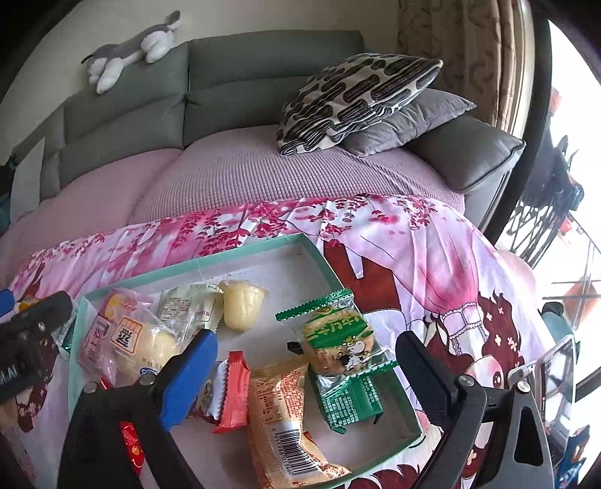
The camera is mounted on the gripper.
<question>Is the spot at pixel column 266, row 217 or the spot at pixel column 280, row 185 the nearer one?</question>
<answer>spot at pixel column 266, row 217</answer>
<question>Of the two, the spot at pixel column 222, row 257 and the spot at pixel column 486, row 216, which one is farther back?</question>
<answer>spot at pixel column 486, row 216</answer>
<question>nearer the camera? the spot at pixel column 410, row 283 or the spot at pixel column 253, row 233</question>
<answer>spot at pixel column 410, row 283</answer>
